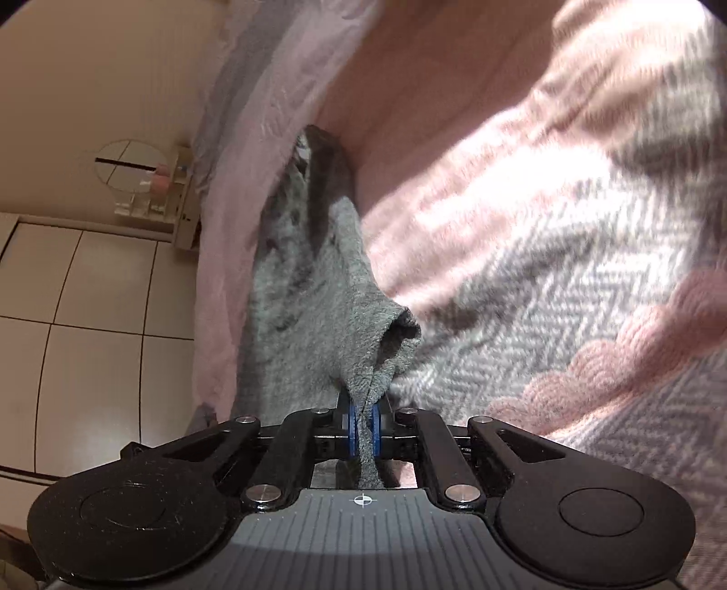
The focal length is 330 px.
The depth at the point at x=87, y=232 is 177.3 cm.
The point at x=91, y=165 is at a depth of 148.4 cm.
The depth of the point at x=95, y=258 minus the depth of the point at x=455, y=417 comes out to 155.1 cm.
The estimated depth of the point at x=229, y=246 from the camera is 71.7 cm.
